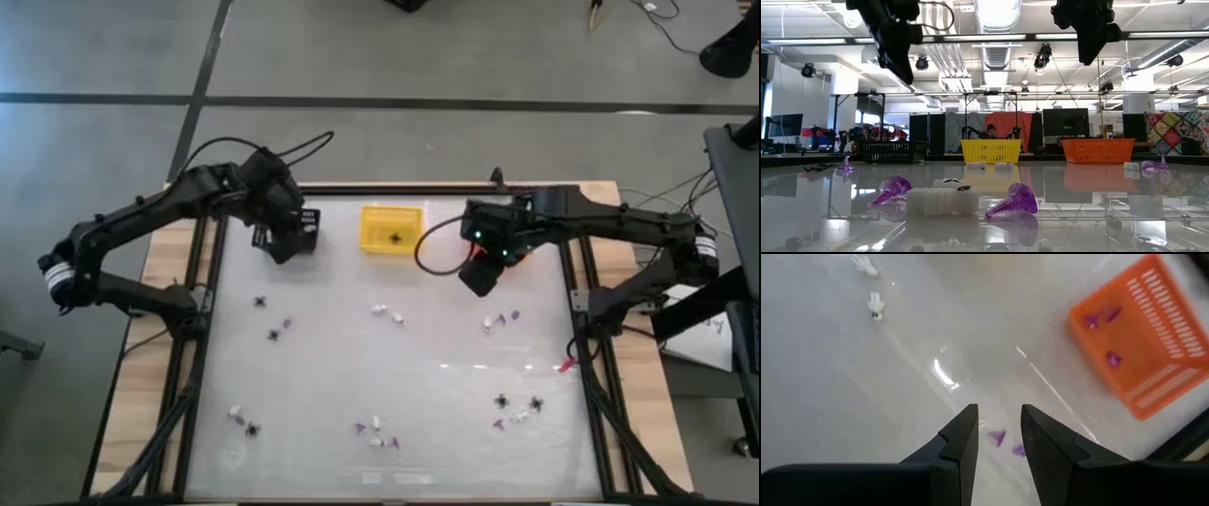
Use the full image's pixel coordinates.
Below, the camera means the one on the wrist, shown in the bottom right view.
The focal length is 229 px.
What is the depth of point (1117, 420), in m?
0.32
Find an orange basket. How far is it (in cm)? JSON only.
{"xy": [1140, 337], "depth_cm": 30.0}
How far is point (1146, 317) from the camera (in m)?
0.29
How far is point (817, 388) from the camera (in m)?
0.31
